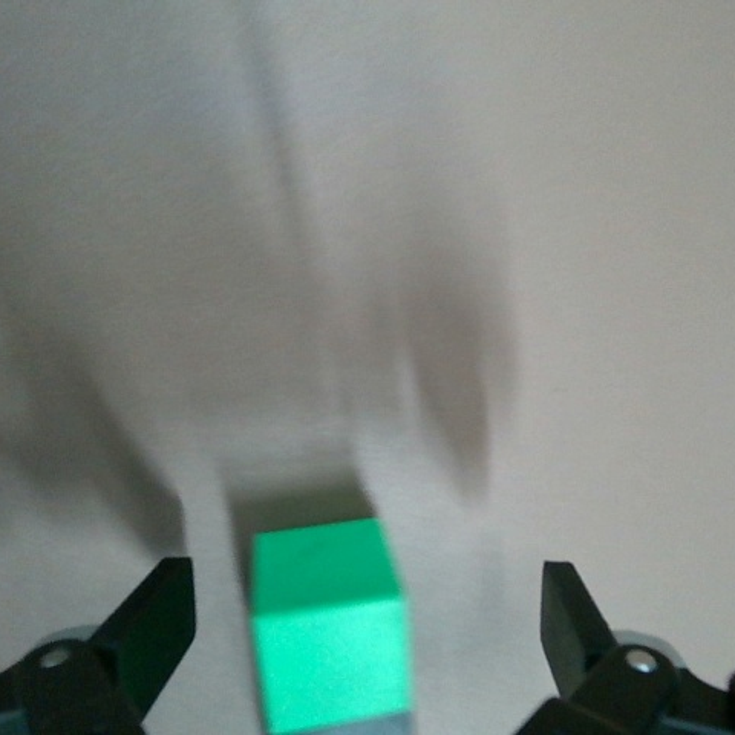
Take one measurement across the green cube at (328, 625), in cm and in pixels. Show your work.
Real size ≈ 3.5 cm
Edges: (253, 636), (406, 615)
Size in pixels = √((406 - 253)² + (636 - 615)²) = 154 px
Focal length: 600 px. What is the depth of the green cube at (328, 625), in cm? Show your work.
Distance = focal length × real size / size in pixels = 600 × 3.5 / 154 = 13.6 cm
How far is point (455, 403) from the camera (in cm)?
16.7
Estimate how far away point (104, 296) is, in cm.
14.0
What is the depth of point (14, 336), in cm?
13.8
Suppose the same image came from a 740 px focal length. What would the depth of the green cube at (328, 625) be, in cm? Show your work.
Distance = focal length × real size / size in pixels = 740 × 3.5 / 154 = 16.8 cm
